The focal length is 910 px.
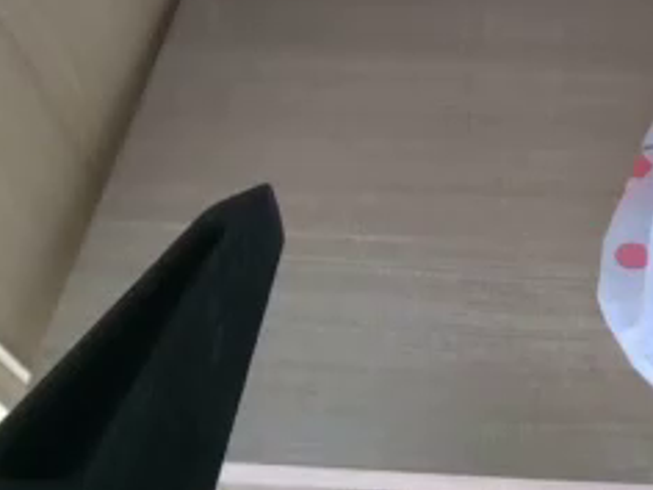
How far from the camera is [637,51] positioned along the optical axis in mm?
546

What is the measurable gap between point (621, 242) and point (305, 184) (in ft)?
0.598

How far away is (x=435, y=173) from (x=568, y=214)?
0.078 meters

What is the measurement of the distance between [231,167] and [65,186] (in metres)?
0.088

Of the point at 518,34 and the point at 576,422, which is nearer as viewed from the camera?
the point at 576,422

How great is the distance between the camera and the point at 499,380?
439 mm

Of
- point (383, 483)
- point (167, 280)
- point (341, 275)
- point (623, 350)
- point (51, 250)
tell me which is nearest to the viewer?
point (167, 280)

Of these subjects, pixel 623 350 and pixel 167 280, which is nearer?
pixel 167 280

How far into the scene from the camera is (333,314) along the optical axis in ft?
1.563

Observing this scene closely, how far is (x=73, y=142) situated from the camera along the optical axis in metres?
0.552

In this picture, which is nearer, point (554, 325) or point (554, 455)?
point (554, 455)

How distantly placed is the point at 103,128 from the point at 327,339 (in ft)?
0.657

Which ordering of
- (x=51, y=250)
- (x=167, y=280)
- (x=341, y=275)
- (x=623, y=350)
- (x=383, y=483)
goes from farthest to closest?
(x=51, y=250) > (x=341, y=275) > (x=383, y=483) > (x=623, y=350) > (x=167, y=280)

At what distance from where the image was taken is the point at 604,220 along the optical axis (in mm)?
481

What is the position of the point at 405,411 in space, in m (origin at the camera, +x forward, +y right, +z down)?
(0.439, 0.037, 0.078)

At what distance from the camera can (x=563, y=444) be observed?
41.4 centimetres

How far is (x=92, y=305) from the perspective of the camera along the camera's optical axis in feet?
1.667

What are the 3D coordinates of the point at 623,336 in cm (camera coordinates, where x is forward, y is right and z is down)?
(39.9, 13.1, 4.1)

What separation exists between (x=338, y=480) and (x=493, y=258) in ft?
0.444

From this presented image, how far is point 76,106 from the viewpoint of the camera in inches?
21.74

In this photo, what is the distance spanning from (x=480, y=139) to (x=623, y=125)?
0.084m

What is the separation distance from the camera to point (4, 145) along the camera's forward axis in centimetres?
50.1

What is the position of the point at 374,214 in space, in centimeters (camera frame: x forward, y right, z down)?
(50.8, 2.6, -1.6)
